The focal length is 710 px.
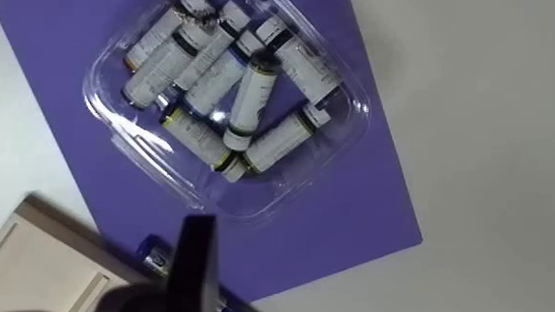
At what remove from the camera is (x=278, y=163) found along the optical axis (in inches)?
23.20

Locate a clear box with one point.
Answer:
[225,186]

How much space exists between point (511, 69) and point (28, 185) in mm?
412

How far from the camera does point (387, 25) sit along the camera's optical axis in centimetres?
56.7

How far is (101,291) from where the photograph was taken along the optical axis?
2.002 feet

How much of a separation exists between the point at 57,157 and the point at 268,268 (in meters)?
0.204

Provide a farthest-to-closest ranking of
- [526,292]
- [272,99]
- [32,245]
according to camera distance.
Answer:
[526,292] → [32,245] → [272,99]

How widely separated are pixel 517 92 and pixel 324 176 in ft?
0.575

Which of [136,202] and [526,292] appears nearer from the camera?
[136,202]

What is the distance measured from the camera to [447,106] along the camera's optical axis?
59.2 centimetres

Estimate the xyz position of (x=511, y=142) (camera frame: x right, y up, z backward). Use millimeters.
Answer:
(200, 11, -605)

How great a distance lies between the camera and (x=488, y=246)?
0.637 metres

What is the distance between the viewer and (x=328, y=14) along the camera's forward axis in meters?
0.560

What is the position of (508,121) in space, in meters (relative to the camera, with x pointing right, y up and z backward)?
(0.195, 0.029, -0.599)

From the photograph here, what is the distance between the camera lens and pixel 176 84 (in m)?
0.546

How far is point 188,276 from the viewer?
0.423 ft

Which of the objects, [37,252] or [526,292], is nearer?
[37,252]

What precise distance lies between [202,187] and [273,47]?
0.136 metres

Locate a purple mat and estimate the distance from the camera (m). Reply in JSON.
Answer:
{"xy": [62, 47], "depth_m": 0.557}
